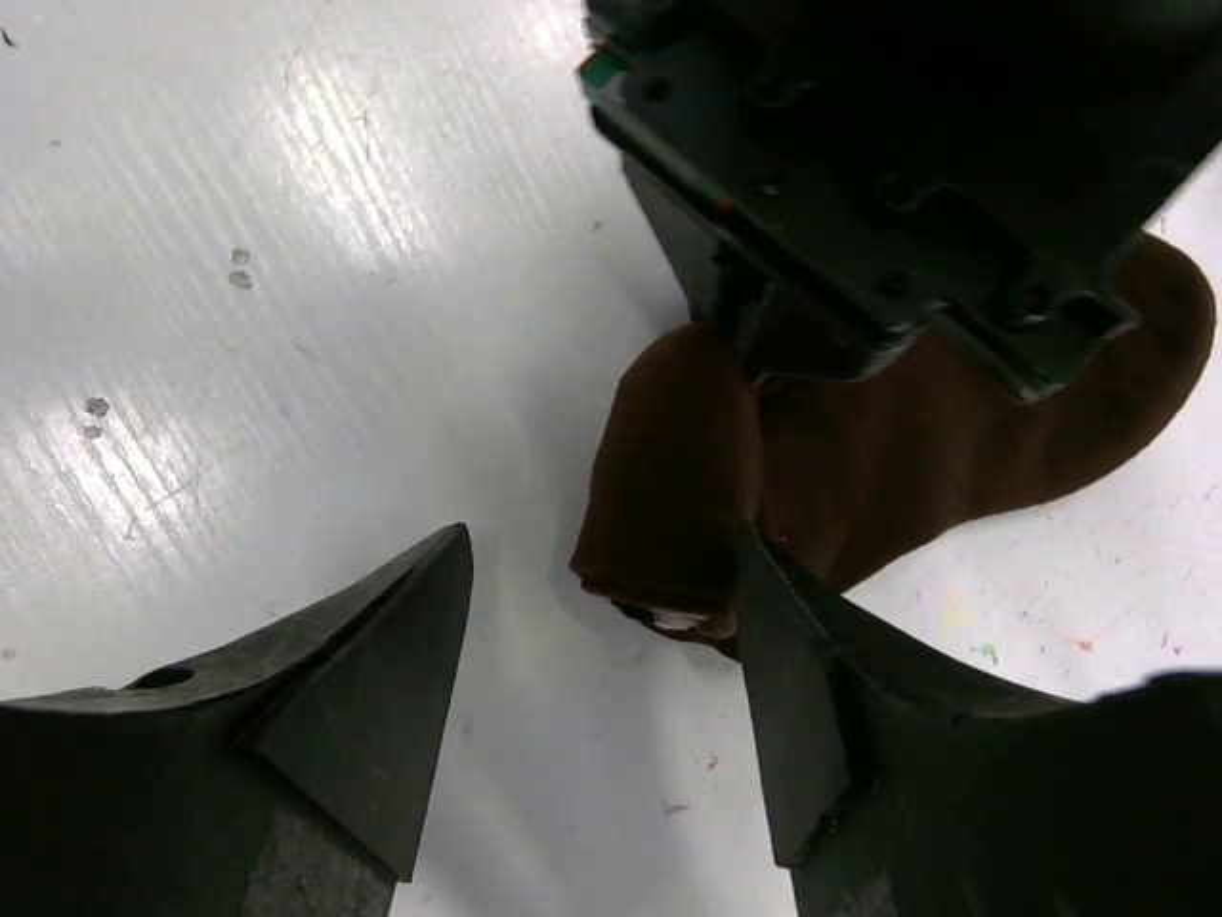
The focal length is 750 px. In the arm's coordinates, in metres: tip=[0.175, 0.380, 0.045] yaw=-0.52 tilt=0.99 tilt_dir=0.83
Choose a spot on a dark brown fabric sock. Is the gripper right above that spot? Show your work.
Dark brown fabric sock: at (850, 472)
Spot straight below the gripper: (571, 543)
Gap right in the image ≈ 0.077 m
Gap up in the image ≈ 0.018 m
Image right, in the arm's axes = (cos(yaw), sin(yaw)) = (cos(-0.52), sin(-0.52)) = (0.868, -0.497)
Image up, in the arm's axes = (-sin(yaw), cos(yaw)) = (0.497, 0.868)
Move = gap right × image right + gap up × image up = 0.077 × (0.868, -0.497) + 0.018 × (0.497, 0.868) = (0.076, -0.023) m
Target = tip + move = (0.175, 0.380) + (0.076, -0.023) = (0.251, 0.357) m
Distance to move = √(0.076² + (-0.023)²) = 0.079 m
Lined up (within 0.02 m)? 0.079 ≥ 0.02, so no
